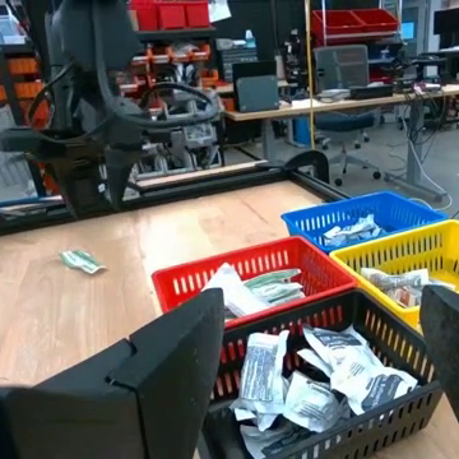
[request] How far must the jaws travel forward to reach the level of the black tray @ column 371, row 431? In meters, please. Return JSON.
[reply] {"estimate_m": 0.088}
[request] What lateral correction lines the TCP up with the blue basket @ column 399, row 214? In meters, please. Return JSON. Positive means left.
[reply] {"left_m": -0.133}
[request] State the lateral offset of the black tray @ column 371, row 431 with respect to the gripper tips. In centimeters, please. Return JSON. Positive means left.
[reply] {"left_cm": -4.2}
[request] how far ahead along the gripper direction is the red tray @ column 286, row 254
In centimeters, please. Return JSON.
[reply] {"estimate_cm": 29.1}
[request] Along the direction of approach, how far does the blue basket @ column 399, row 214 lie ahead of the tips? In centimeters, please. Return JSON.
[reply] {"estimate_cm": 38.3}
